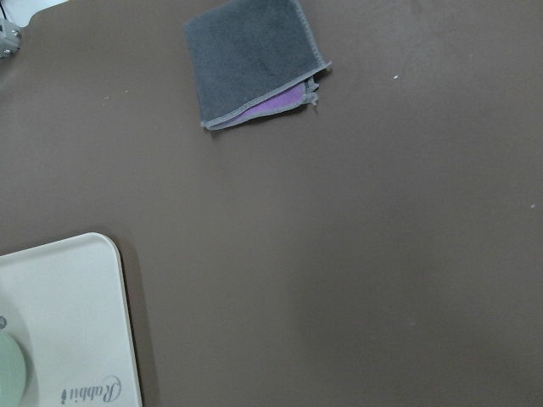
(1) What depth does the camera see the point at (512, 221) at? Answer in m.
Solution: Depth: 0.315 metres.
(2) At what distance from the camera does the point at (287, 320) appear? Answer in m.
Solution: Somewhere near 0.370 metres.
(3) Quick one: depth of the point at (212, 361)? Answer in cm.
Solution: Somewhere near 39.2 centimetres.
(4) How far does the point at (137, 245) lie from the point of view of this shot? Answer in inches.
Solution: The depth is 16.9 inches.
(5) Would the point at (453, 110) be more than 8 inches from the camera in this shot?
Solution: yep
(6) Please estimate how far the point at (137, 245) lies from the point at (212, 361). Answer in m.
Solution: About 0.147 metres apart.
